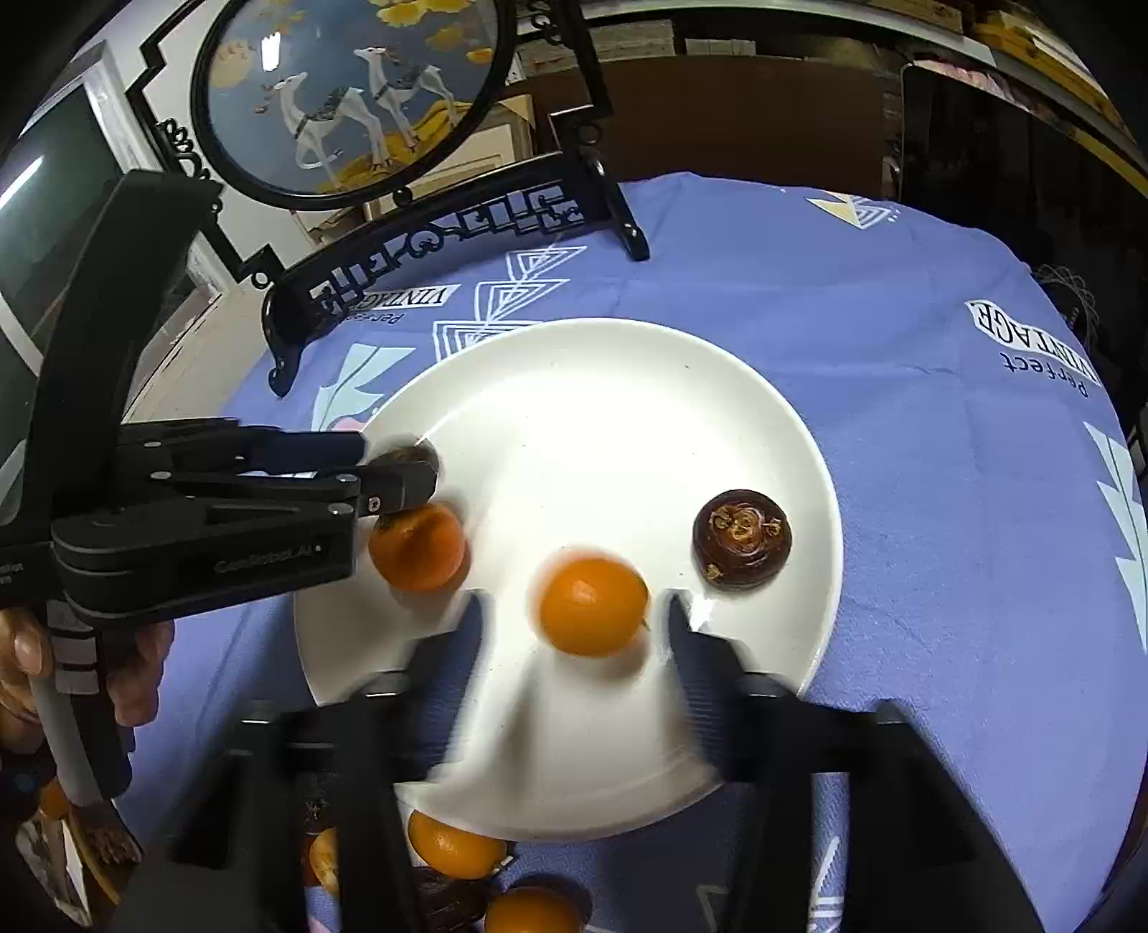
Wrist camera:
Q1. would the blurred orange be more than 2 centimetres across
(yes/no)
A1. yes

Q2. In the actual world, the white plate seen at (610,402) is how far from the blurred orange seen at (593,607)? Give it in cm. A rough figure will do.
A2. 13

